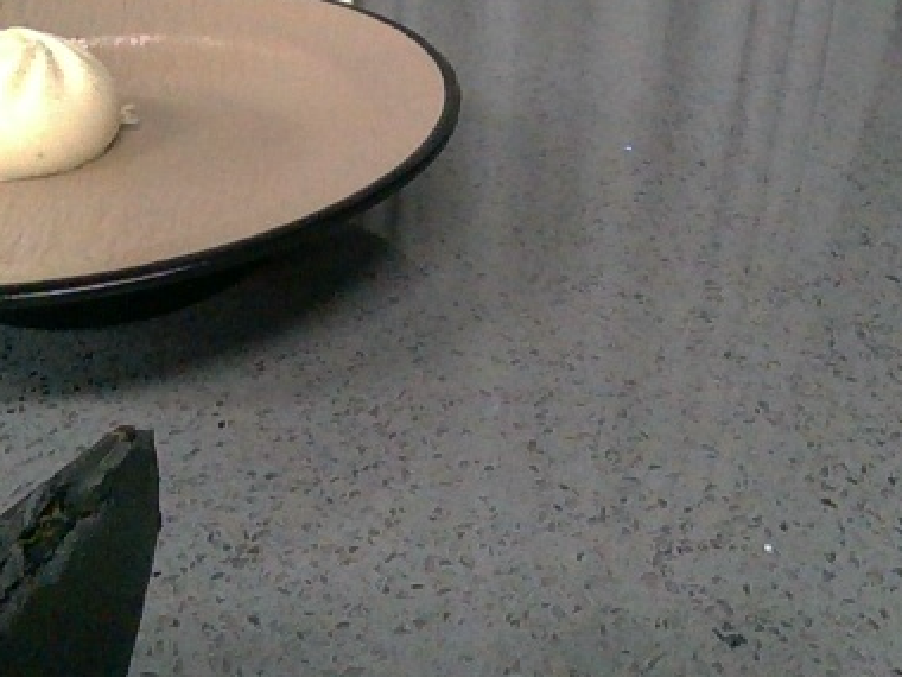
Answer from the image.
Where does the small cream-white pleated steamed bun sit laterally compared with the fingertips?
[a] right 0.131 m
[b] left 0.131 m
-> b
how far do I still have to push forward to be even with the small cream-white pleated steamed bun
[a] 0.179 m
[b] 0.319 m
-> a
